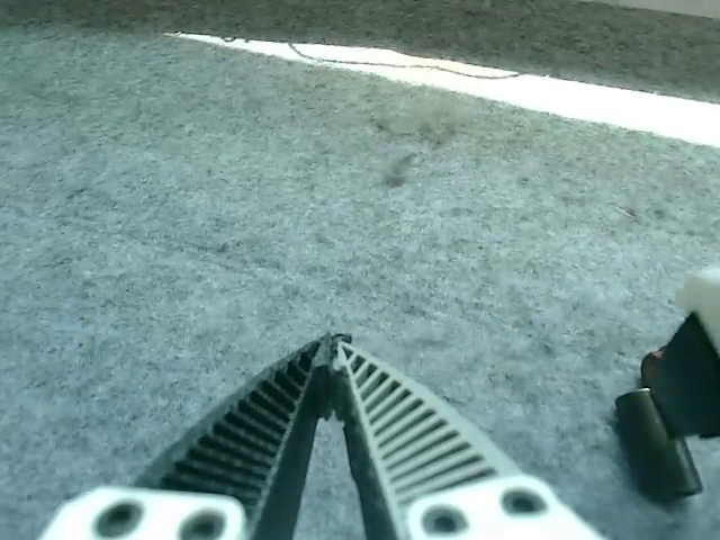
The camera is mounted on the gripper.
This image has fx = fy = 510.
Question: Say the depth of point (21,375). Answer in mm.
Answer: Approximately 206mm

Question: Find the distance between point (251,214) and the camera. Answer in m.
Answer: Approximately 0.257m

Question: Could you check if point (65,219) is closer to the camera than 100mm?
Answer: No

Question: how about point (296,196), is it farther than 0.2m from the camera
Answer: Yes

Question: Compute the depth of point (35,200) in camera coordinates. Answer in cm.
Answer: Approximately 26.4cm

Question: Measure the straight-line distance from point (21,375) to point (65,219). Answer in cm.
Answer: Approximately 8.5cm

